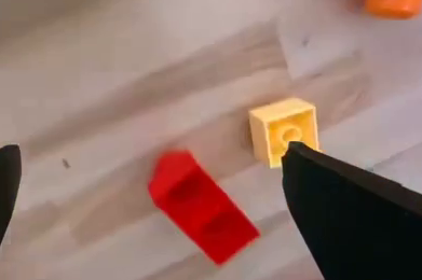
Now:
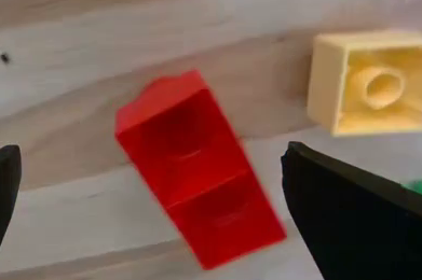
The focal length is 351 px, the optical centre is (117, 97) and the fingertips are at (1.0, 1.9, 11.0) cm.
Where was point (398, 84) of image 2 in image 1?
[298, 132]
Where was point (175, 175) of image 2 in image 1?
[187, 211]
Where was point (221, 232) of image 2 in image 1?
[221, 240]
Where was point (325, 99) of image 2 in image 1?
[262, 147]
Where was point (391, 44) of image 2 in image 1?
[287, 113]
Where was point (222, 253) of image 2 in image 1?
[226, 252]
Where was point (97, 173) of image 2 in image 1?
[137, 221]
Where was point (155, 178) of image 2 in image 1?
[178, 216]
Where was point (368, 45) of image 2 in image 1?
[276, 117]
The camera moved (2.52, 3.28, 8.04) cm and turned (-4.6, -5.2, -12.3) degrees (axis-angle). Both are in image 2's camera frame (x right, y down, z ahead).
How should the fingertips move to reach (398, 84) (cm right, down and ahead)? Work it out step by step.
In image 1: (298, 132)
Lens distortion: small
Corrected for the turn = (298, 132) rotated by (4.6, 5.2, 12.3) degrees = (329, 148)
Shift in x = 329 − 398 = -69 px
Pixels from centre = 329 − 117 = 212 px
Depth = (focal length × move right − pixels from centre × move ahead) ÷ shift = (351 × 2.52 − 212 × 8.04) ÷ (-69) = (884.52 − 1704.48) ÷ (-69) = -819.96 ÷ (-69) = 11.9 cm
Right of the camera ≈ 9.7 cm
Down from the camera ≈ -0.4 cm
Offset = (right, down, depth) − fingertips = (9.7, -0.4, 11.9) − (1.0, 1.9, 11.0) = (8.7, -2.3, 0.9) cm
Between the fingers? no
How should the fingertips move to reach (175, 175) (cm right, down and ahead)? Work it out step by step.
In image 1: (187, 211)
Lens distortion: small, but the point shifts too little to triangulate reliably
Estimated depth ≈ 11.7 cm
Right of the camera = (x − centre x) × depth ÷ focal length = (175 − 117) × 11.7 ÷ 351 = 1.9 cm
Down from the camera = (y − centre y) × depth ÷ focal length = (175 − 97) × 11.7 ÷ 351 = 2.6 cm
Offset = (right, down, depth) − fingertips = (1.9, 2.6, 11.7) − (1.0, 1.9, 11.0) = (0.9, 0.7, 0.7) cm
Between the fingers? yes
